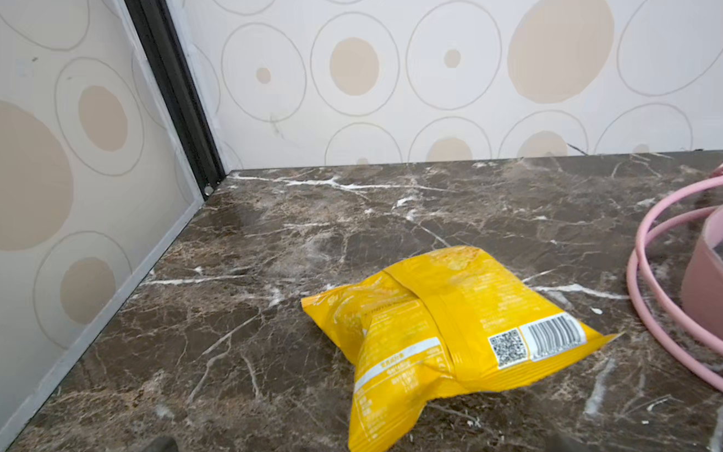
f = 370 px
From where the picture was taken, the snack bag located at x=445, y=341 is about 0.171 m away.
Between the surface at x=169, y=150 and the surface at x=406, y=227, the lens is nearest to the surface at x=406, y=227.
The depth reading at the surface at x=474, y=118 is 0.454 m.
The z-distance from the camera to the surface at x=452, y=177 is 0.409 m.
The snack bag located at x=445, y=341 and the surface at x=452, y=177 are 0.265 m apart.
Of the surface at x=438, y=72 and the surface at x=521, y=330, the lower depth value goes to the surface at x=521, y=330.
